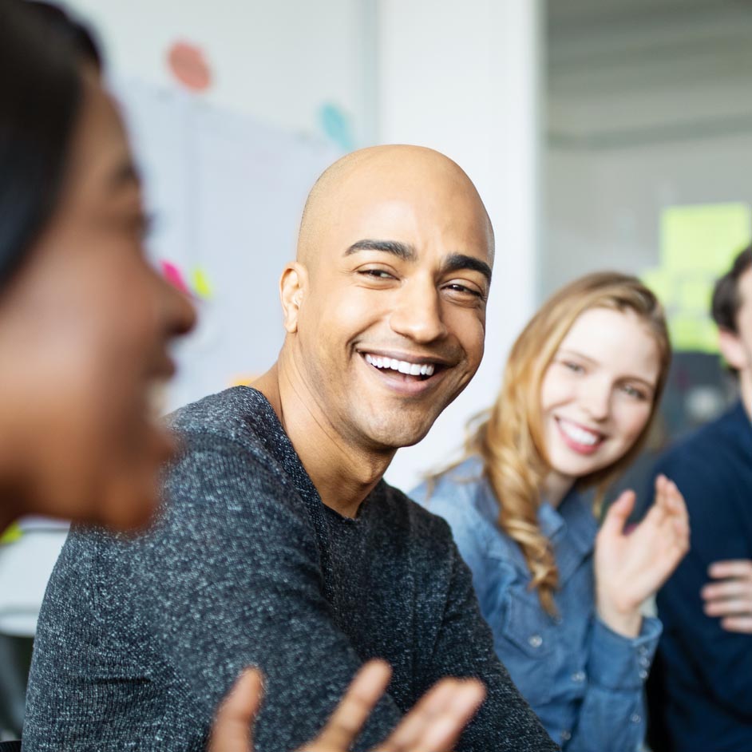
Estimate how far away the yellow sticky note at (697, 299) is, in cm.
380.5
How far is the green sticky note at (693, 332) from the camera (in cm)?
379.3
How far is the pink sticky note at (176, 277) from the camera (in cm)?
265.8
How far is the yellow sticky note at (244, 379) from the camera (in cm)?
290.0
